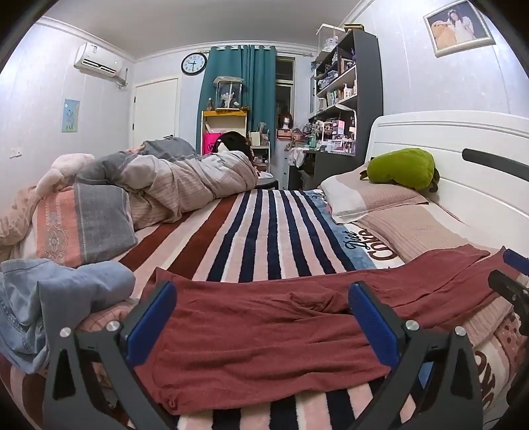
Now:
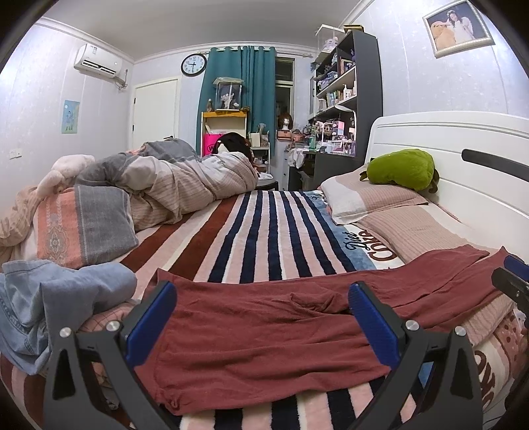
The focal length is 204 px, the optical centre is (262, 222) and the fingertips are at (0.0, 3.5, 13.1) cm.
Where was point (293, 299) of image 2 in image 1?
[293, 298]
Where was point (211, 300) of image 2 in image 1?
[210, 299]
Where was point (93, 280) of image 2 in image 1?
[91, 279]
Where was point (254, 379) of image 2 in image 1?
[252, 379]
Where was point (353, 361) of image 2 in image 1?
[353, 361]
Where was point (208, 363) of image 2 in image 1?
[206, 362]
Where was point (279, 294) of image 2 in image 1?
[278, 294]
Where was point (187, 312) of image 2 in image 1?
[186, 311]
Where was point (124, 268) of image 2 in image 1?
[123, 267]
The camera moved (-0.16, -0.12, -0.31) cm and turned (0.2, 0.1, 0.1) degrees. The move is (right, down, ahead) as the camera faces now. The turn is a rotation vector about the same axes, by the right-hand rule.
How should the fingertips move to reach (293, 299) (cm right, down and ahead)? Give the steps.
Match in image 1: (293, 298)
Lens distortion: small
With the camera's turn undone = (293, 298) rotated by (-0.2, -0.1, -0.1) degrees = (293, 299)
Disparity in x = 293 - 293 = 0 px, too small to triangulate
Depth by eye ≈ 33.9 cm
Right of the camera ≈ 5.6 cm
Down from the camera ≈ 13.5 cm
From the fingertips = (right, down, depth) - fingertips = (5.6, 13.5, 33.9) - (0.0, 3.5, 13.1) = (5.6, 10.0, 20.8) cm
Between the fingers? no
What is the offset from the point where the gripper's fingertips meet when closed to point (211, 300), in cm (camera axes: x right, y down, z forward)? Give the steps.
Match in image 1: (210, 299)
Lens distortion: small
With the camera's turn undone = (210, 299) rotated by (-0.2, -0.1, -0.1) degrees = (210, 300)
Disparity in x = 210 - 211 = -1 px, too small to triangulate
Depth by eye ≈ 34.2 cm
Right of the camera ≈ -9.2 cm
Down from the camera ≈ 14.0 cm
From the fingertips = (right, down, depth) - fingertips = (-9.2, 14.0, 34.2) - (0.0, 3.5, 13.1) = (-9.2, 10.5, 21.1) cm
Between the fingers? no
